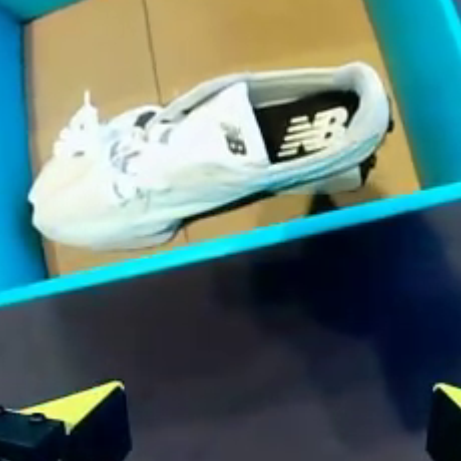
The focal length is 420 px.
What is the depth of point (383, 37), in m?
0.342
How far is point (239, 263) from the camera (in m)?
0.363
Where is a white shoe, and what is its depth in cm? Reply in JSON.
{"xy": [205, 157], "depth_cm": 25.4}
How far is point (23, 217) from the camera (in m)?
0.332
